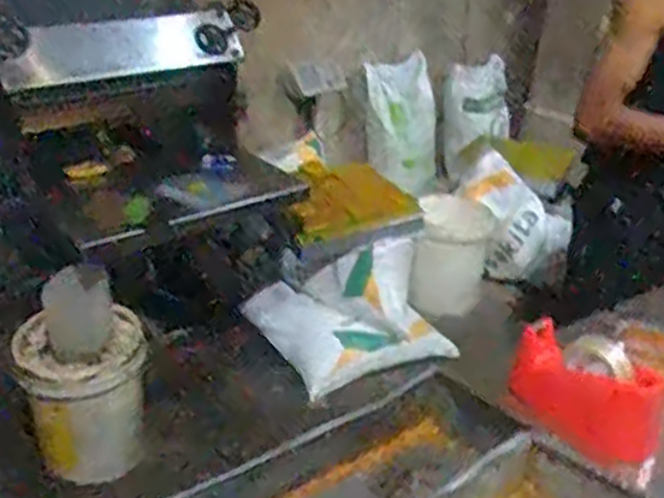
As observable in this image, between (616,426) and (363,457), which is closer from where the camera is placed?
(363,457)

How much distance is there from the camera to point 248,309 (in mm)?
2707

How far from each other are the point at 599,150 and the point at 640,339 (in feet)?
2.298

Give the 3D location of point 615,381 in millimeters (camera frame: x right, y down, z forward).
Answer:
(359, 168, 1012)

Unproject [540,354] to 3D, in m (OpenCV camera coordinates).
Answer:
(0.283, 0.143, 1.083)

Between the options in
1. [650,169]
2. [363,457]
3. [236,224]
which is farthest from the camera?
[236,224]

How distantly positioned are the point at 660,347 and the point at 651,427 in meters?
0.143

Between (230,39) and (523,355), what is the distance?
1.572 metres

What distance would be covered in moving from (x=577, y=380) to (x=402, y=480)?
383 mm

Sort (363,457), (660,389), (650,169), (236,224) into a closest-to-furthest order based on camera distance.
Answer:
(363,457) < (660,389) < (650,169) < (236,224)

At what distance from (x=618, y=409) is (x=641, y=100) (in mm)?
837

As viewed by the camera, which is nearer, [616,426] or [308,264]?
[616,426]

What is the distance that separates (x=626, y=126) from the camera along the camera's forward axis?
1.644 meters

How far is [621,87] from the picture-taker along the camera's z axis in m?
1.612

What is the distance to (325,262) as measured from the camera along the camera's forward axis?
2.620 m

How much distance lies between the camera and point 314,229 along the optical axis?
258.1 cm

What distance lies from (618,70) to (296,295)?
1.381m

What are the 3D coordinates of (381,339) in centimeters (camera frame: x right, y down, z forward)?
(16.6, 30.2, 264.9)

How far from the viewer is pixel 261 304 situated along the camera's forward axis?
2701mm

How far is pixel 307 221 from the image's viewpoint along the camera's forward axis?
2565 millimetres

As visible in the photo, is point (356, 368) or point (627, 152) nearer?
point (627, 152)

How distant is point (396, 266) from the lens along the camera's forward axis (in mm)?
2601

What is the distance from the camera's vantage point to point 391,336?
267.0 cm
